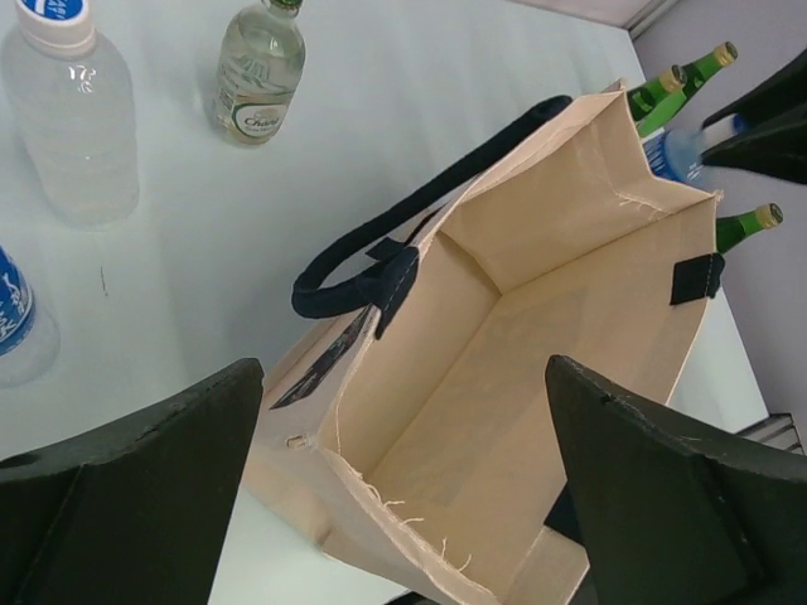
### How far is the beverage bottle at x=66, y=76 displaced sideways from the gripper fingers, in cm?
17.6 left

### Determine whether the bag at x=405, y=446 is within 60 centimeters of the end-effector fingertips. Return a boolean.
true

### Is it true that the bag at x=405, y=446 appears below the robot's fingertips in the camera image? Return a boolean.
true

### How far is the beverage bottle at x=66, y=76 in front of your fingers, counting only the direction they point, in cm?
17.4

